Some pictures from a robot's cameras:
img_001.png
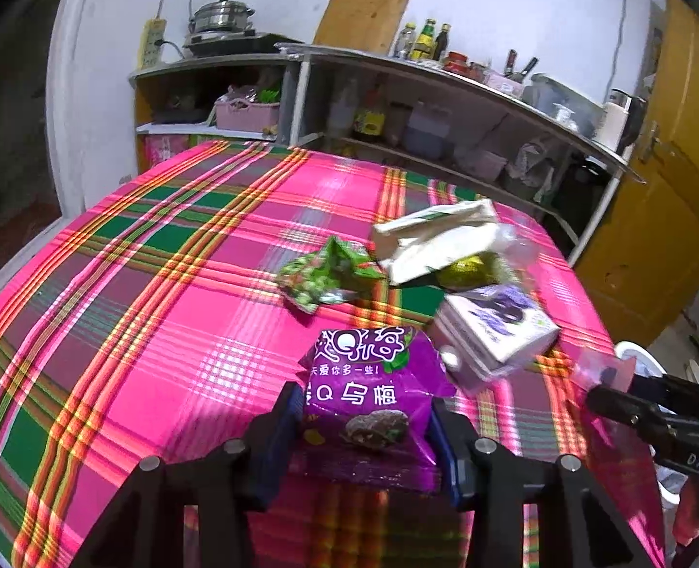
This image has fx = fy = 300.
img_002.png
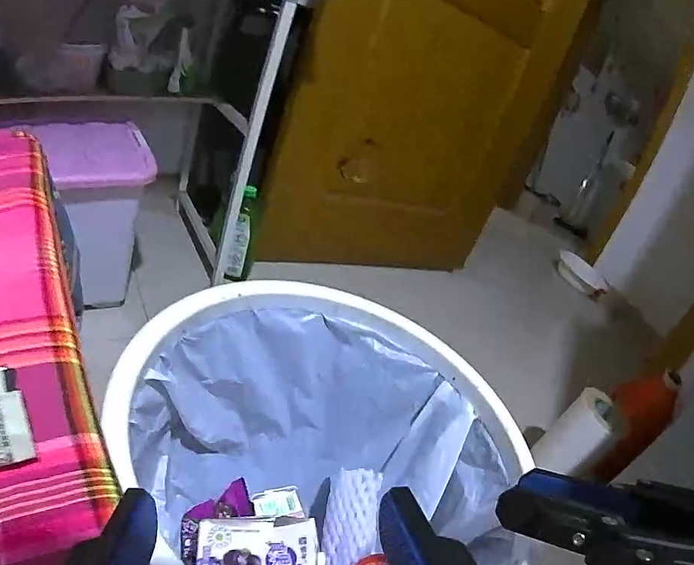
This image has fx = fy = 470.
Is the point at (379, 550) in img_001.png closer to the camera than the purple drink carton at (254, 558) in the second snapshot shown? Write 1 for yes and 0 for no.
1

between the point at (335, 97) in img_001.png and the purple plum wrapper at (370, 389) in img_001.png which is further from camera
the point at (335, 97) in img_001.png

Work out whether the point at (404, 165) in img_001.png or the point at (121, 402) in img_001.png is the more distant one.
the point at (404, 165) in img_001.png

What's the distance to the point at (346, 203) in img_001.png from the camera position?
30.9 cm

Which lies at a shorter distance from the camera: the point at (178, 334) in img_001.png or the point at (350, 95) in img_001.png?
the point at (178, 334) in img_001.png

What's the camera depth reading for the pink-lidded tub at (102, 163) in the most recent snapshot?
73.8 cm

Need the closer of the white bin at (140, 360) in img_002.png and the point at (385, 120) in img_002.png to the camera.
the white bin at (140, 360) in img_002.png

